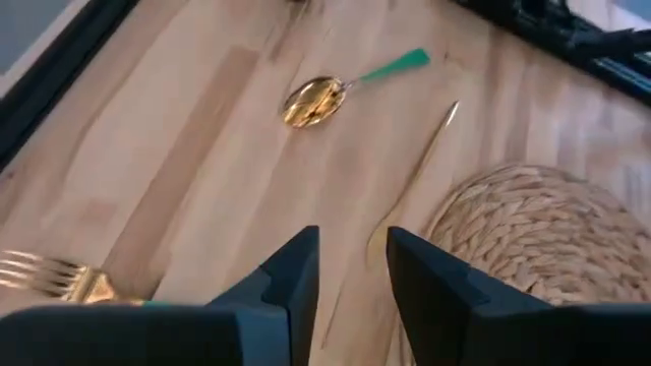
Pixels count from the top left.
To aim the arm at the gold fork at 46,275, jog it 21.2 cm to the left and 8.4 cm down.
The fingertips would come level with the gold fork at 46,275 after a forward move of 10.0 cm.
